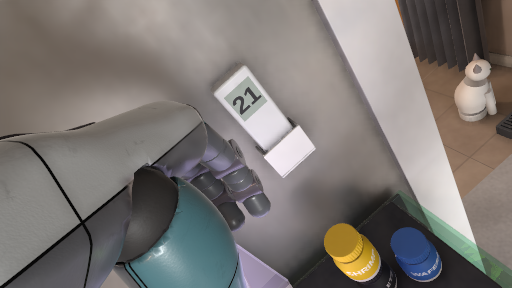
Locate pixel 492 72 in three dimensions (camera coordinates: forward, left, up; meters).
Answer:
(1.952, -1.516, 0.458)

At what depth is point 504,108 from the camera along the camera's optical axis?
1.762m

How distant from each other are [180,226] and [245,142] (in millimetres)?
304

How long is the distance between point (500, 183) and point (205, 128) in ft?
6.162

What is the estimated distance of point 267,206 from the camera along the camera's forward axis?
23.2 cm

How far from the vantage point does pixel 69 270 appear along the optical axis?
0.067 metres

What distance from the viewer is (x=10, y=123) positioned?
0.285 m

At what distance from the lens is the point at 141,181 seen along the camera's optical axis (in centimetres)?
9.3

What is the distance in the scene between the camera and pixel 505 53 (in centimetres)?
187.3

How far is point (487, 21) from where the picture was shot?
1.812 metres

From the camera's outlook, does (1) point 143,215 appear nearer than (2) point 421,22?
Yes

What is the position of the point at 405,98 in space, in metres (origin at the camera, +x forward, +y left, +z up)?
(0.452, -0.222, 0.067)

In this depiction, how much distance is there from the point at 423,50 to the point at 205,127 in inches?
98.30

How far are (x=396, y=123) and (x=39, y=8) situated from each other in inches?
18.04

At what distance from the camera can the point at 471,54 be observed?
186.4 centimetres

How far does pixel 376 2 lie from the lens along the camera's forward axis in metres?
0.362

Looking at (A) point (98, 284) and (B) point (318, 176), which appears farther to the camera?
(B) point (318, 176)

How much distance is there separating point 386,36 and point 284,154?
0.199 m

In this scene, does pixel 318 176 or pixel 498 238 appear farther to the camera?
pixel 498 238

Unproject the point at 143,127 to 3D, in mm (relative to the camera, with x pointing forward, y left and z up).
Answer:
(107, 40, 6)

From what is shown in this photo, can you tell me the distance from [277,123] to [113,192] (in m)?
0.302

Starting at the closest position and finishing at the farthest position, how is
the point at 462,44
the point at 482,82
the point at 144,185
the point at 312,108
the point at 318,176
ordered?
1. the point at 144,185
2. the point at 312,108
3. the point at 318,176
4. the point at 482,82
5. the point at 462,44

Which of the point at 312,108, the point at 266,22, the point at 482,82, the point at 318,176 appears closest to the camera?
the point at 266,22
